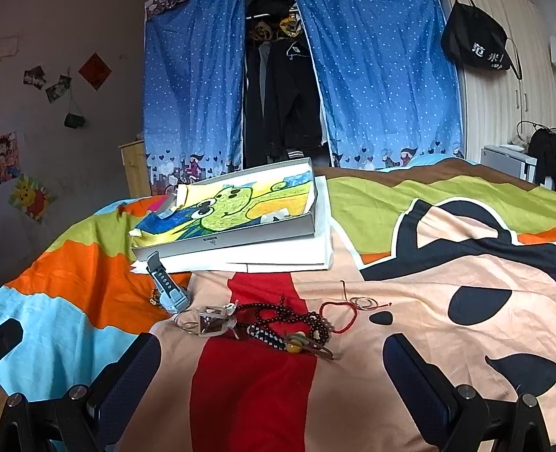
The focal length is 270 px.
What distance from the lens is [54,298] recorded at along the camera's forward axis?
1.090 feet

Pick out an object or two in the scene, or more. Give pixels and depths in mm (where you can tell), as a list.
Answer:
- soft bedspread [427, 261]: 358 mm
- tangled bead bracelets [289, 324]
- blue watch [171, 289]: 347 mm
- grey tray [225, 241]: 413 mm
- thin rings [364, 302]

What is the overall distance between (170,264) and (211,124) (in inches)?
39.00

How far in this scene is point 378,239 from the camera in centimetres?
40.7

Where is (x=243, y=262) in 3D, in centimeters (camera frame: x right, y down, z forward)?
(-5.3, 5.6, 40.4)

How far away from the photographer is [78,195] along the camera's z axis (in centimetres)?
181.5

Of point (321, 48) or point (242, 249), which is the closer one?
point (242, 249)

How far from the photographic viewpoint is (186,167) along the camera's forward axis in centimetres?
134.7

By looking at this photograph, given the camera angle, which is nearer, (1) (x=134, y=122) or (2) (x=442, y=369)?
(2) (x=442, y=369)

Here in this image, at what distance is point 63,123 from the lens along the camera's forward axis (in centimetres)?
158.8

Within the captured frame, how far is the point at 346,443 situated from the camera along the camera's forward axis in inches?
5.66

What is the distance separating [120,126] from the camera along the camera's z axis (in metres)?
2.216

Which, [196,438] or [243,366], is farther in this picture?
[243,366]

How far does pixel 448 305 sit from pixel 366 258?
153 mm

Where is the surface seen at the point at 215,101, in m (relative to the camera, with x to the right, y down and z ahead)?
(-0.297, -0.617, 1.170)

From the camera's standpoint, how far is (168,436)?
0.152 meters

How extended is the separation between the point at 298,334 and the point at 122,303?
259 millimetres

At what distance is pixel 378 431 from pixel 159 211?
0.579 meters
